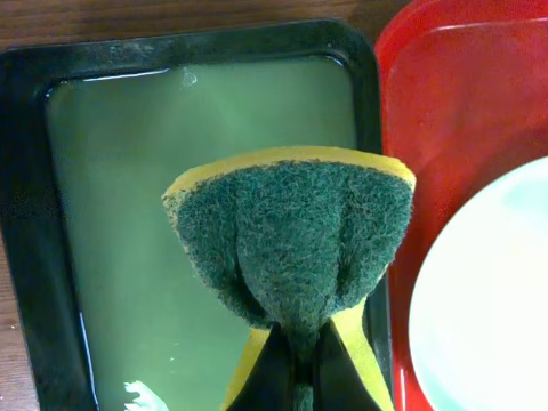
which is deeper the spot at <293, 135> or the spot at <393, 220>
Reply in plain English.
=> Looks like the spot at <293, 135>.
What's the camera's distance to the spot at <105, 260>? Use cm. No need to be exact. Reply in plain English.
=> 23 centimeters or so.
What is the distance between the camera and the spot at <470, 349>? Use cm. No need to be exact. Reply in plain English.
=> Looks like 21 centimeters.
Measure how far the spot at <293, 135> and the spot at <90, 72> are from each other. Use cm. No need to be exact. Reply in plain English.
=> Looks like 11 centimeters.
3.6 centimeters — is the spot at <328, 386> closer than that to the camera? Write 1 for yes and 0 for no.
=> 0
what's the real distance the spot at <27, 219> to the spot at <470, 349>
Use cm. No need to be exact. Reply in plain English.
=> They're about 26 centimeters apart.
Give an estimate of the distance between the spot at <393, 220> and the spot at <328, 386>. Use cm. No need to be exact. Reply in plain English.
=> ~4 centimeters
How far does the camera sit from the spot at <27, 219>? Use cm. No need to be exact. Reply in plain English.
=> Estimated at 20 centimeters.
